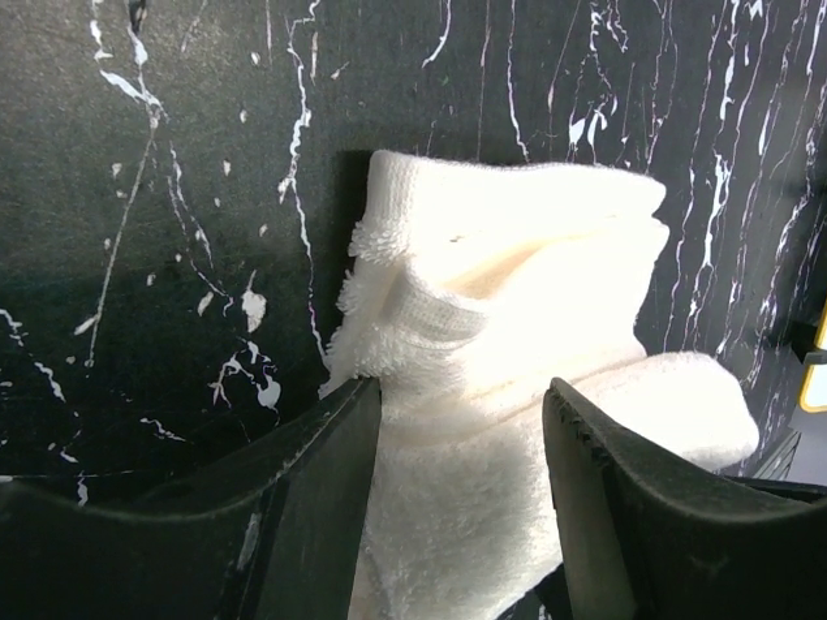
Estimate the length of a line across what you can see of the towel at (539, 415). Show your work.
Physical size ≈ 12.2 cm
Endpoints: (538, 580), (542, 165)
Size in pixels = √((542 - 538)² + (580 - 165)²) = 415 px
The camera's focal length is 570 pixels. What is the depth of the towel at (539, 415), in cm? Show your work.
Distance from the camera = focal length · physical size / size in pixels = 570 · 12.2 / 415 = 16.8 cm
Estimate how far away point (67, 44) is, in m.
0.087
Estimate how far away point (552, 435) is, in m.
0.126
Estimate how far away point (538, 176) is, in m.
0.159
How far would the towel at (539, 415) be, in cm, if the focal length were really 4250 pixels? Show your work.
Distance from the camera = focal length · physical size / size in pixels = 4250 · 12.2 / 415 = 124.9 cm
